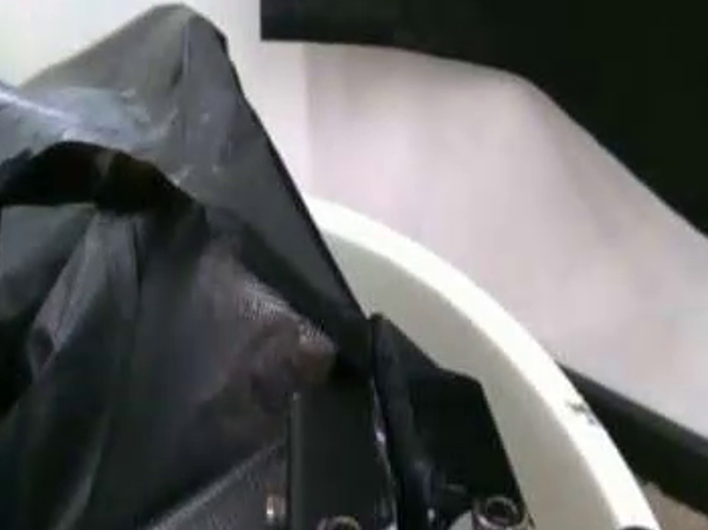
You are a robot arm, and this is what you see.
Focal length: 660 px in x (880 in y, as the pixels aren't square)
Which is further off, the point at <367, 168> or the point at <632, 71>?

The point at <367, 168>.

